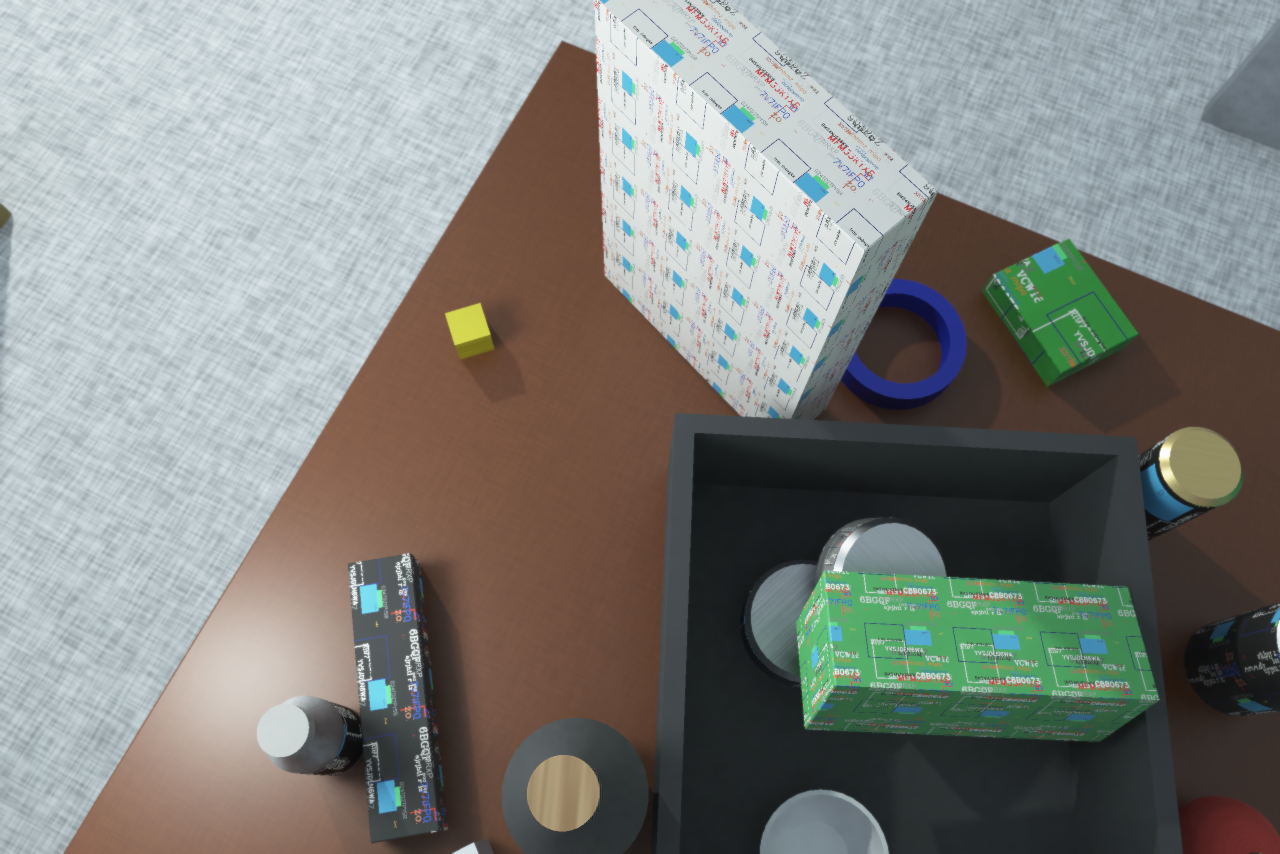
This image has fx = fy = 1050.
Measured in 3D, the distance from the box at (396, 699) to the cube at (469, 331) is 27.5 cm.
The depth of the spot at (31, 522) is 155.1 cm.
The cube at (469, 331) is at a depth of 80.3 cm.
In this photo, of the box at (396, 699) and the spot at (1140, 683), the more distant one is the box at (396, 699).
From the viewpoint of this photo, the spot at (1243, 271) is 171.8 cm away.
